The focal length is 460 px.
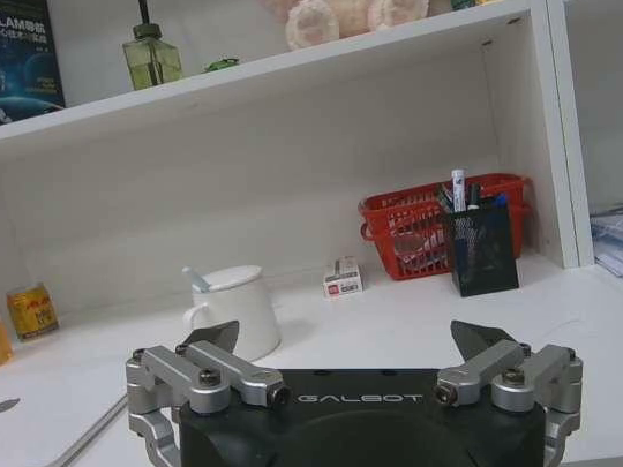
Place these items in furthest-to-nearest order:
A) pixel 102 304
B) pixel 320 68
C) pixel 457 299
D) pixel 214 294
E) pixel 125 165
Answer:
pixel 102 304, pixel 125 165, pixel 320 68, pixel 457 299, pixel 214 294

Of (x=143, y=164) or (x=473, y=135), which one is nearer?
(x=473, y=135)

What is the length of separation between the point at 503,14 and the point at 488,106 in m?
0.256

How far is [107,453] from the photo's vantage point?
1.312 ft

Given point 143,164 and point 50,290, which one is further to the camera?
point 50,290

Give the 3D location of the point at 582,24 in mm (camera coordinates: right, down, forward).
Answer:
(435, -336, 707)

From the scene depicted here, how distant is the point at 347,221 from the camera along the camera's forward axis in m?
0.837

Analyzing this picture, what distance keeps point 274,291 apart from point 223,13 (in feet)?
1.622

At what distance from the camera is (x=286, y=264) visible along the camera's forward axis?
34.18 inches

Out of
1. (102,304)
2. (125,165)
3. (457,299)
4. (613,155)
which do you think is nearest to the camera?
(457,299)

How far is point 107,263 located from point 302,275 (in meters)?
0.401

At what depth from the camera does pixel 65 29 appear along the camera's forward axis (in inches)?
32.77

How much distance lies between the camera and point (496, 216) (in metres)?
0.539

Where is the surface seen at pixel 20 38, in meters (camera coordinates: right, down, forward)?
(-0.499, -0.334, 0.780)

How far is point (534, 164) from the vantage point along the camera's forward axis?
614mm

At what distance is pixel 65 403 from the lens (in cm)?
49.3

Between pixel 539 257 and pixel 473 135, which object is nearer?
pixel 539 257

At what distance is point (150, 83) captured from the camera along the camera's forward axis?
68.6 cm

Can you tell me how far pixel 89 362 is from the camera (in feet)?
1.969

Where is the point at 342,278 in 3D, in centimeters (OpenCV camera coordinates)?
(4.7, 6.8, 68.6)

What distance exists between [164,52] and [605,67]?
0.717 metres

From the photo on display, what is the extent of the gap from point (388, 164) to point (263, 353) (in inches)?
16.93

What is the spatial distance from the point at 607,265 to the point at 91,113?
2.277ft
